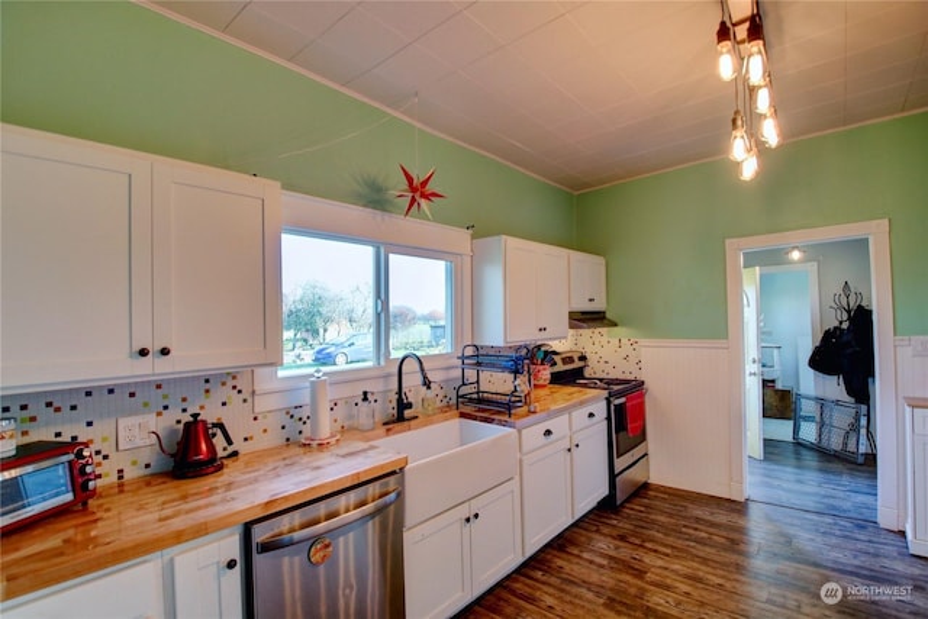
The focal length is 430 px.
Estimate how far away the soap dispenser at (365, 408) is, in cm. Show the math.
Edges: (366, 390), (366, 430)
Actual size ≈ 21.9 cm
Apparent size = 430 - 390 = 40 px
Depth = focal length · actual size / apparent size = 430 · 21.9 / 40 = 235.4 cm
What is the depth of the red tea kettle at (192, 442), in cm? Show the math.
Edges: (161, 452), (224, 424)
Actual size ≈ 26.4 cm
Apparent size = √((224 - 161)² + (452 - 424)²) = 69 px
Depth = focal length · actual size / apparent size = 430 · 26.4 / 69 = 164.5 cm
